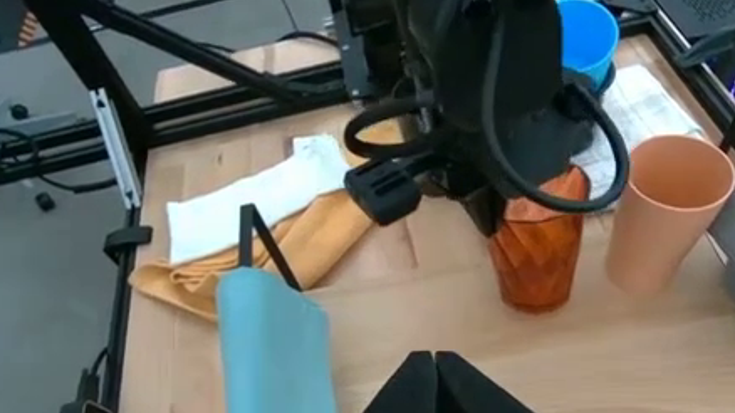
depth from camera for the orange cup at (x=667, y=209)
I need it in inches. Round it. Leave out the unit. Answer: 15
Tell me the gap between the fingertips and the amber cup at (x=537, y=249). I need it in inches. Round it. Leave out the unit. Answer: 13
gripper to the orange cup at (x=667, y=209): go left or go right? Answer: right
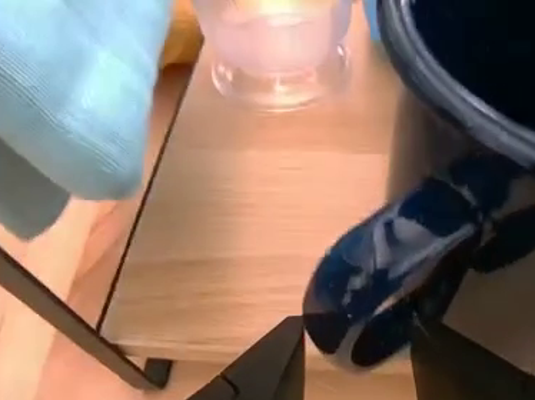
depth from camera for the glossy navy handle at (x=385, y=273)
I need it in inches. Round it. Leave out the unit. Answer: 4
